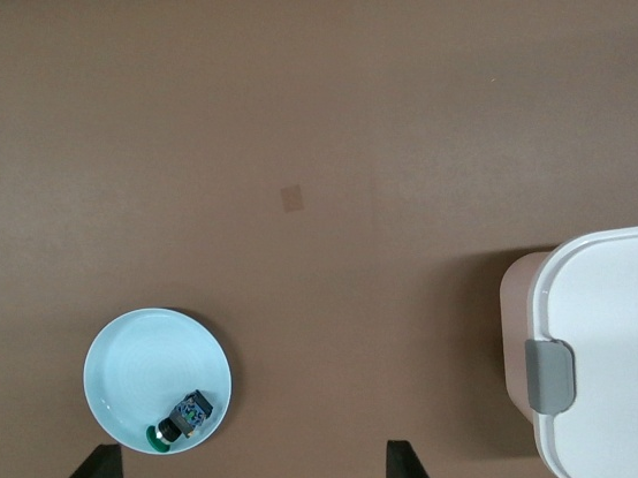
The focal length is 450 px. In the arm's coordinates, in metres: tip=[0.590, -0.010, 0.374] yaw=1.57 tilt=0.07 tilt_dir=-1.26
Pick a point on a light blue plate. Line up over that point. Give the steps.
Light blue plate: at (152, 356)
Spot straight below the gripper: (298, 298)
Error right in the picture ≈ -0.184 m
Error up in the picture ≈ -0.072 m
Picture right, in the arm's axes = (cos(yaw), sin(yaw)) = (cos(1.57), sin(1.57)) = (0.001, 1.000)
Picture up, in the arm's axes = (-sin(yaw), cos(yaw)) = (-1.000, 0.001)
Move = error right * picture right + error up * picture up = -0.184 * (0.001, 1.000) + (-0.072) * (-1.000, 0.001) = (0.072, -0.184) m
Target = tip + move = (0.590, -0.010) + (0.072, -0.184) = (0.662, -0.194) m
Length of the move = sqrt(0.072^2 + (-0.184)^2) = 0.198 m
Lined up before the move (within 0.02 m)? 0.198 >= 0.02, so no
